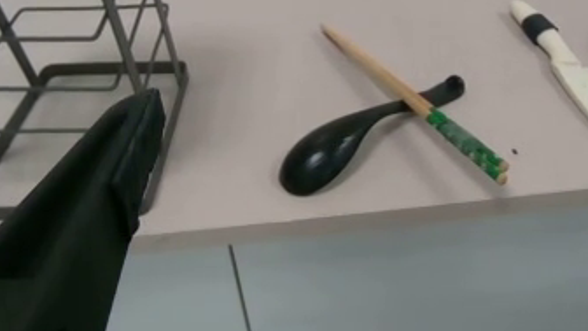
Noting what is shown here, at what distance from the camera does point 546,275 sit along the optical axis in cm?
43.7

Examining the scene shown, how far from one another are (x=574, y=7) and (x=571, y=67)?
0.389ft

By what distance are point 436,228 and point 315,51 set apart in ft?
0.618

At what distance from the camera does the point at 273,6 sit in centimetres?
54.2

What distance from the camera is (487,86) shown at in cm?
43.1

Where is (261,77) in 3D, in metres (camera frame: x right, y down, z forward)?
(-0.024, -0.071, 0.459)

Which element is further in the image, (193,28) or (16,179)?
(193,28)

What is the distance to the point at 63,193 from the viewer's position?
0.319 ft

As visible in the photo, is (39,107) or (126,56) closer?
(126,56)

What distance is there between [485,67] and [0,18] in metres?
0.363

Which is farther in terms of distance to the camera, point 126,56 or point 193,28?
point 193,28

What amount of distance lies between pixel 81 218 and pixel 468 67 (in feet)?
1.337

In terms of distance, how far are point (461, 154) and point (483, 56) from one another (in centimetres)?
12.6

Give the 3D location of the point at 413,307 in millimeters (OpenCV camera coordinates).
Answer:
(98, 113, 455)

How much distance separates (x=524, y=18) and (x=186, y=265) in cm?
34.9

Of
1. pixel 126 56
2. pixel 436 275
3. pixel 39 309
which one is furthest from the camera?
pixel 436 275

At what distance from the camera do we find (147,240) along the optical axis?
357 mm

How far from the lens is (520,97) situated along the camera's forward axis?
1.375ft

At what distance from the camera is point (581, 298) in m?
0.470

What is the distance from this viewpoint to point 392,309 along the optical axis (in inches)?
17.89

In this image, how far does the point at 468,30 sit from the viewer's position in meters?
0.491

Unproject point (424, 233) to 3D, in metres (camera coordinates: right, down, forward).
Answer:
(0.089, 0.046, 0.382)

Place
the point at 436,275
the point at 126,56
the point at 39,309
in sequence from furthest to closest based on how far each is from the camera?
the point at 436,275 > the point at 126,56 > the point at 39,309
